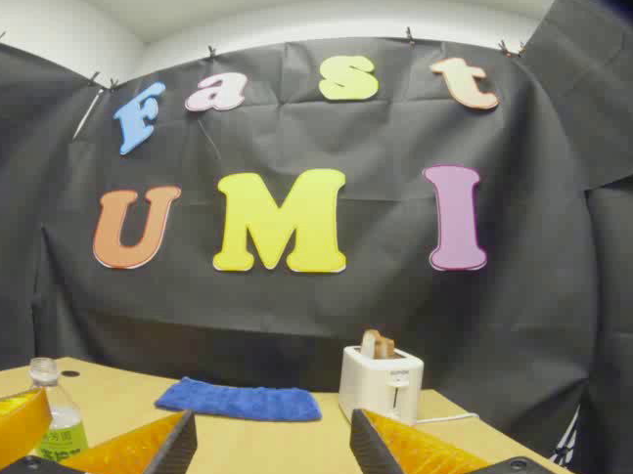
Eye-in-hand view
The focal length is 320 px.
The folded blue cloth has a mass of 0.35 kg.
How far into the scene is the boxy white toaster at pixel column 381, row 382, counting from the camera? [mm]
Answer:
482
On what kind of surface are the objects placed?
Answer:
A light wooden tabletop.
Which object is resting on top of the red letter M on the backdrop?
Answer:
The letter M is yellow rather than red, and no object is resting on top of it.
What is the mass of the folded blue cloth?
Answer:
The mass of the folded blue cloth is 0.35 kg.
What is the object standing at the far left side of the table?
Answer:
It is a clear plastic bottle with a green label.
